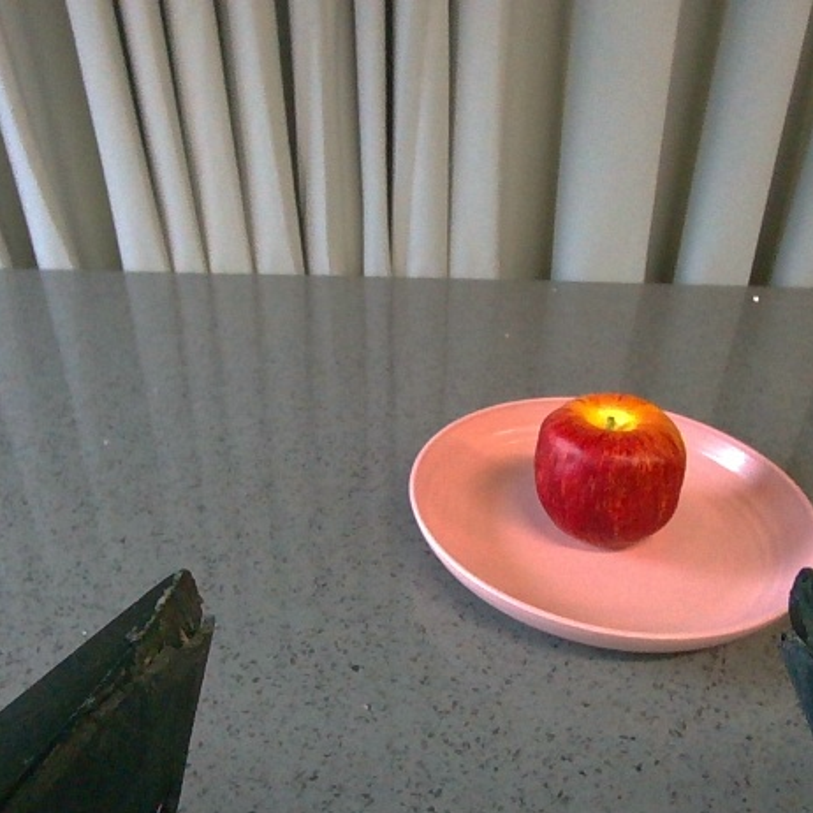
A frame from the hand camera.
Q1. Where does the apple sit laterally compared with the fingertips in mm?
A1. Right 75 mm

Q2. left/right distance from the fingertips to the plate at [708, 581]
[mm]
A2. Right 126 mm

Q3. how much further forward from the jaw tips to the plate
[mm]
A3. 171 mm

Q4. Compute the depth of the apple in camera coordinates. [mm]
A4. 310 mm

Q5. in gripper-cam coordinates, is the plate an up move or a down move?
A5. Down

